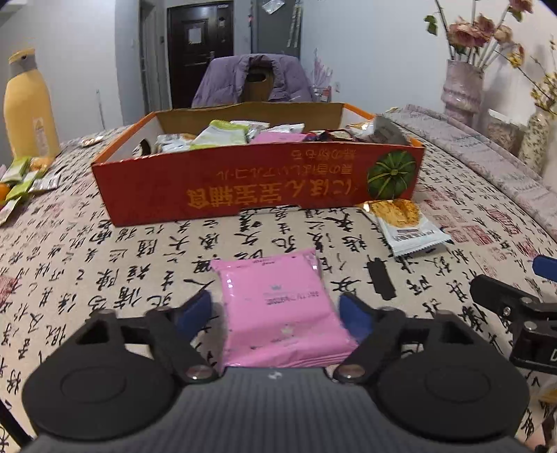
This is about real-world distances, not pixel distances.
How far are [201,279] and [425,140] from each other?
1.924ft

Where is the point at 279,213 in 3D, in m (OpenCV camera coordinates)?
(0.003, -0.018, 0.250)

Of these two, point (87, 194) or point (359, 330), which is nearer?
point (359, 330)

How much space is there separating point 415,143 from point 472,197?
0.15 meters

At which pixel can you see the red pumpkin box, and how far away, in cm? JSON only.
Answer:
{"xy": [258, 181], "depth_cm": 22.5}

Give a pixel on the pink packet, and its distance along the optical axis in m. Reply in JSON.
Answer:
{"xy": [279, 314], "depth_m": 0.134}

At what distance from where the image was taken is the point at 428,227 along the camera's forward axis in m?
0.21

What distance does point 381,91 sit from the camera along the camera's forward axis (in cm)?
120.1

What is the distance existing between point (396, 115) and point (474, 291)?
0.73m

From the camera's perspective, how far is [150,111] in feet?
10.28

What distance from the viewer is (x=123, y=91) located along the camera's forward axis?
7.015 feet

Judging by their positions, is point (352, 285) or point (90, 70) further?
point (90, 70)

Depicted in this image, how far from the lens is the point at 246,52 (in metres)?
3.79

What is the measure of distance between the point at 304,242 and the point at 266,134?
0.503ft

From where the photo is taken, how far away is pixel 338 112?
1.346 ft

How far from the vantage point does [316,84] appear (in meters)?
2.15

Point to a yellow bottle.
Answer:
(30,108)

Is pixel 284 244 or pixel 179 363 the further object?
pixel 284 244

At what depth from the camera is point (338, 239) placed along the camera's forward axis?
0.719 feet

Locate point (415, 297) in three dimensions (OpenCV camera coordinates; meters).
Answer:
(0.101, 0.047, 0.167)
